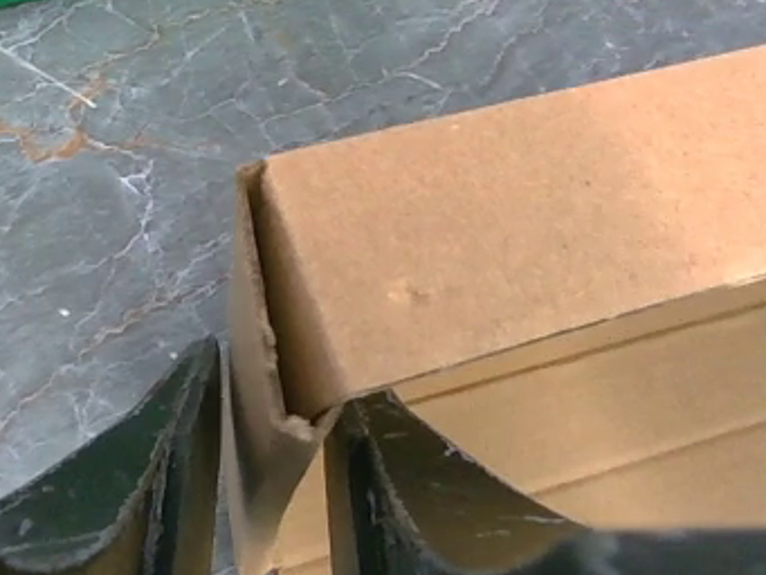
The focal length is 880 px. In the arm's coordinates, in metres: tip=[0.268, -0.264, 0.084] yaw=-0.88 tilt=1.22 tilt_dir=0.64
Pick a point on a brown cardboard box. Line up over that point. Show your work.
Brown cardboard box: pixel (652, 293)
Going straight down, the gripper lands at: (269, 366)
Offset right in the image ≈ 0.040 m
Offset up in the image ≈ -0.002 m
Image right, in the arm's axes = (cos(yaw), sin(yaw)) = (cos(-0.88), sin(-0.88)) = (0.637, -0.771)
Image up, in the arm's axes = (-sin(yaw), cos(yaw)) = (0.771, 0.637)
Move = offset right · image right + offset up · image up = 0.040 · (0.637, -0.771) + (-0.002) · (0.771, 0.637) = (0.024, -0.032) m
Goal = tip + move = (0.268, -0.264) + (0.024, -0.032) = (0.292, -0.296) m
Length of the move = √(0.024² + (-0.032)²) = 0.040 m
Lined up before the move (within 0.02 m)? 0.040 ≥ 0.02, so no
